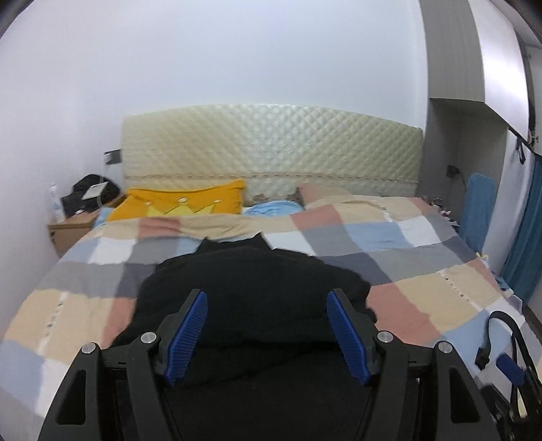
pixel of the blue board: Not in this picture.
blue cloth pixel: (275, 209)
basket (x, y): Not in this picture.
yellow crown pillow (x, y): (184, 205)
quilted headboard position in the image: (271, 151)
